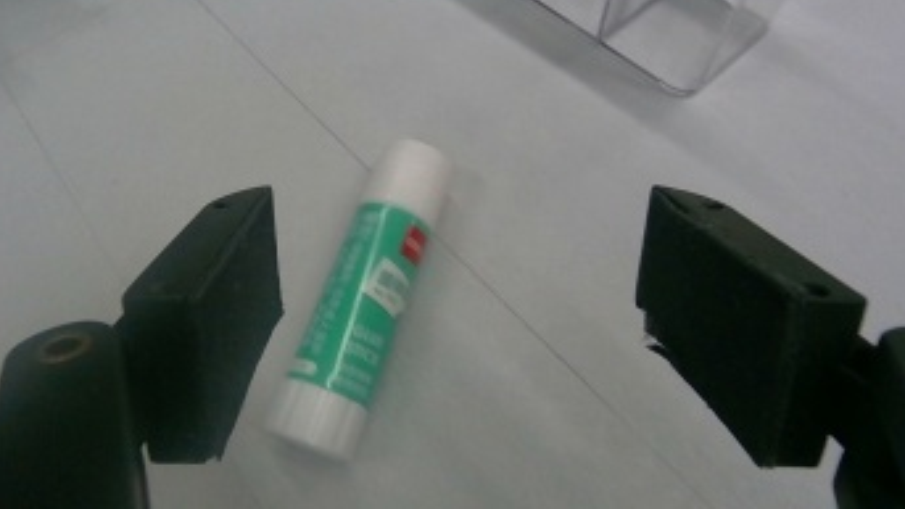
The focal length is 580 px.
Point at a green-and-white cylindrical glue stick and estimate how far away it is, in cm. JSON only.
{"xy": [368, 286], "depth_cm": 16.3}
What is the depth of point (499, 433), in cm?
16.4
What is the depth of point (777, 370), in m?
0.069
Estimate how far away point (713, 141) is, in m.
0.209
